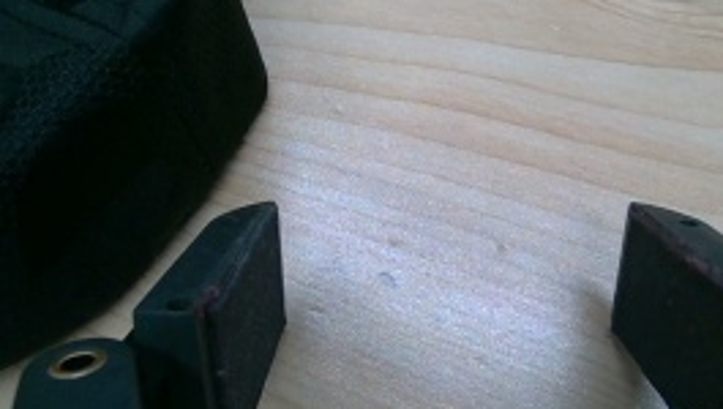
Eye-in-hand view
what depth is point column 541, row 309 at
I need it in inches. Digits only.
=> 4.7
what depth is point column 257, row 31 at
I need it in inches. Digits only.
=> 6.4
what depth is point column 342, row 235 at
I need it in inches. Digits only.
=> 5.1
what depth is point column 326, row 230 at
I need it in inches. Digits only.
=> 5.2
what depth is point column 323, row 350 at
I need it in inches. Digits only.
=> 4.6
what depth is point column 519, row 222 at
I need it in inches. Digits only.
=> 5.1
